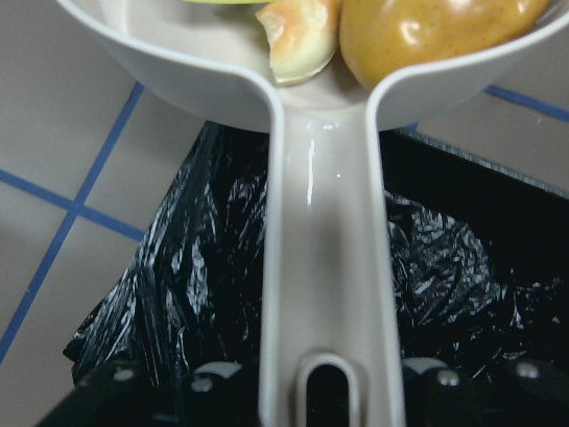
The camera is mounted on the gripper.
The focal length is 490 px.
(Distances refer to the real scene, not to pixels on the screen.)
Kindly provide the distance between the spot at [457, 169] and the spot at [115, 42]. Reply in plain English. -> That's roughly 25.2 centimetres.
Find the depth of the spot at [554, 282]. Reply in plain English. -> Somewhere near 36.9 centimetres.
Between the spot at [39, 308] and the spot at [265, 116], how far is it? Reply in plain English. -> Approximately 33.5 centimetres.
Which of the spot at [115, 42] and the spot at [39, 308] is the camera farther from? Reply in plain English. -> The spot at [39, 308] is more distant.
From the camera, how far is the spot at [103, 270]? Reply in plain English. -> I'd estimate 40.9 centimetres.
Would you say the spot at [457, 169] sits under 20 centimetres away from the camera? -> Nope.
